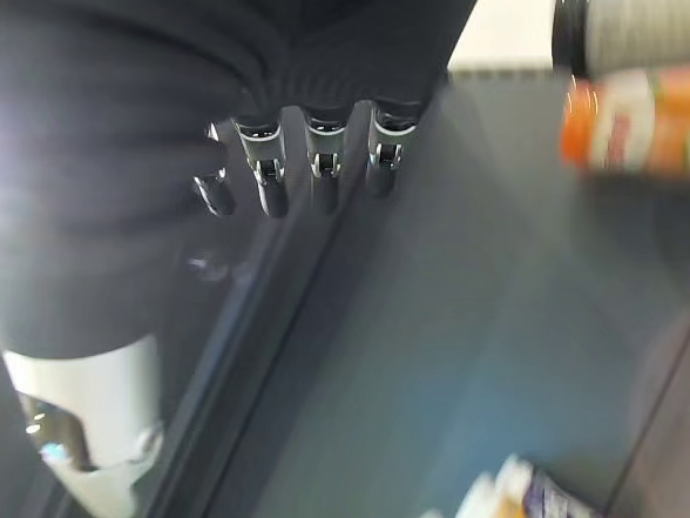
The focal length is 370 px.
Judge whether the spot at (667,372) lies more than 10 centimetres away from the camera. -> Yes.
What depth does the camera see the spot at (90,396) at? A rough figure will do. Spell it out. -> Eleven centimetres.
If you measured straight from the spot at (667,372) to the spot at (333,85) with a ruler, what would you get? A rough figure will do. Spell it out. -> Twenty-four centimetres.
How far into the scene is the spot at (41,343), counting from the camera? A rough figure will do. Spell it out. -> Seven centimetres.
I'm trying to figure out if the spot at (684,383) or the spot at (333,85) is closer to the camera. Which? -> The spot at (333,85).
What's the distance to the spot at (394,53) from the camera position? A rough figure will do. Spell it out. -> Six centimetres.
